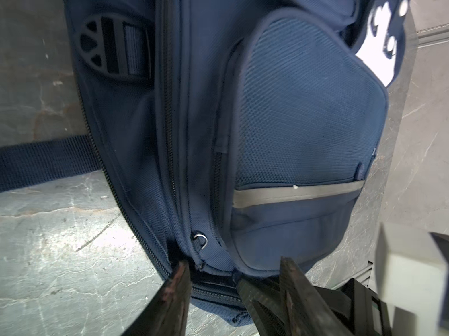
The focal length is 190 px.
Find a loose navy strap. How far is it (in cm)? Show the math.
Position in the image: (21, 166)
Opposite edges: (22, 144), (31, 185)
Size in the image = √((31 - 22)² + (185 - 144)²) = 42 px
Real size ≈ 2.4 cm
Distance from the camera = focal length · real size / size in the image = 190 · 2.4 / 42 = 10.9 cm
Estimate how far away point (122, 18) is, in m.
0.100
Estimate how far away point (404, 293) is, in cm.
8.8
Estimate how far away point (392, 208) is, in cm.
65.5
